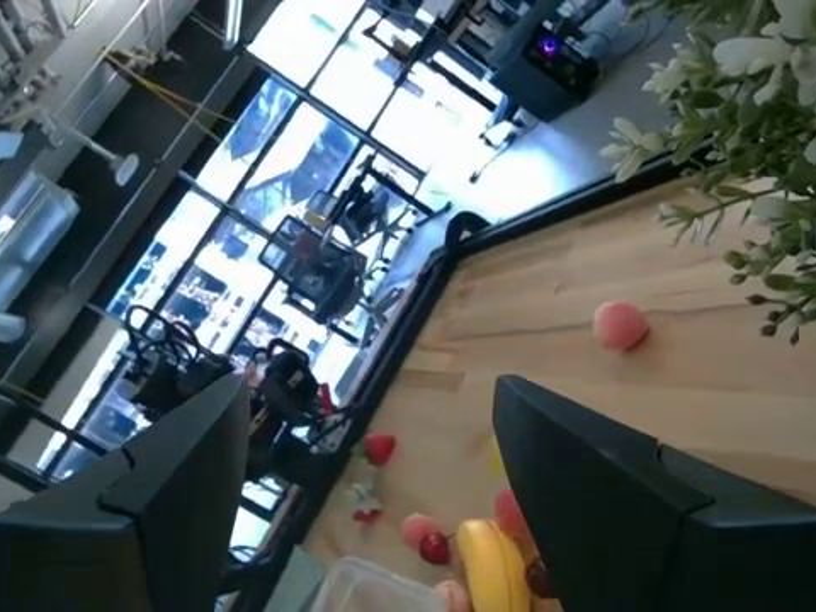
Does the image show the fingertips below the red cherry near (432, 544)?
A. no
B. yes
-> A.
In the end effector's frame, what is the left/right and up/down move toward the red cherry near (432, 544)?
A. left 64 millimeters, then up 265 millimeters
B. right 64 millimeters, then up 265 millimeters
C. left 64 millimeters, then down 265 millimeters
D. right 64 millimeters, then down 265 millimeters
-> D.
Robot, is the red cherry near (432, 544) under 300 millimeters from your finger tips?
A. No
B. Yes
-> A.
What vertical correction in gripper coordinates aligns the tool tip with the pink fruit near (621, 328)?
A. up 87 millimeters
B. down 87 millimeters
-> B.
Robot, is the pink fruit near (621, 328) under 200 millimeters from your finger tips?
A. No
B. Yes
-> A.
